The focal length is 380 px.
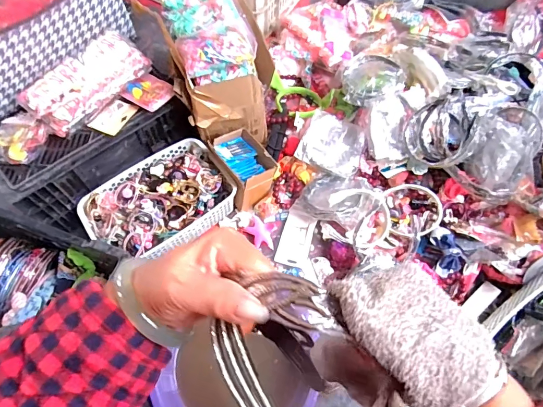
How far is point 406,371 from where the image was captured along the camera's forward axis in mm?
222

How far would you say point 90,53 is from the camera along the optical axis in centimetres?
75.0

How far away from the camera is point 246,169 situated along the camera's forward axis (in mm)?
836

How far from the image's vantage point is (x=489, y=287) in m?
0.806

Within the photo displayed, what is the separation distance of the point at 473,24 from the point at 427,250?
2.458 feet

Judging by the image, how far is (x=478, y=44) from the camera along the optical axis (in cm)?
100.5

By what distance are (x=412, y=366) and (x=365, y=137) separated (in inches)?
29.30

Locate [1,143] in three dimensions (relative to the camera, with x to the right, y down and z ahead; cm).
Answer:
(-49.6, -11.0, 72.0)

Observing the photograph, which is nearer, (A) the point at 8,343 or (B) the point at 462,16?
(A) the point at 8,343

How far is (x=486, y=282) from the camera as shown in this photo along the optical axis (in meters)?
0.816

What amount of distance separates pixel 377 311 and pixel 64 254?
62.9 centimetres

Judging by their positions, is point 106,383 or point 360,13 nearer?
point 106,383

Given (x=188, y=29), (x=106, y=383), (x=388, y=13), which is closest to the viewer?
(x=106, y=383)

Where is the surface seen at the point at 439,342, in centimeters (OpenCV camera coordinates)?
(10.3, 8.5, 22.6)

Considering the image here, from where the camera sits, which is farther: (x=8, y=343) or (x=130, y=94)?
(x=130, y=94)

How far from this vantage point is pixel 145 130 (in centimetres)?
82.8

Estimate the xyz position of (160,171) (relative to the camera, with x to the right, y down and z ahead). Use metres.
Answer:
(-0.240, -0.071, 0.840)

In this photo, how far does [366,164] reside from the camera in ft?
3.003

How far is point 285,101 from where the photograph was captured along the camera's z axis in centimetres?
102.6

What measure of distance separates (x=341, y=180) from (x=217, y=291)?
702 mm

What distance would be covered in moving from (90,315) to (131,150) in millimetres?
639

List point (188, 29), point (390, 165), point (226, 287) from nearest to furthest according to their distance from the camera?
1. point (226, 287)
2. point (188, 29)
3. point (390, 165)

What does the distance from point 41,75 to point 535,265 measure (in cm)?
106.6
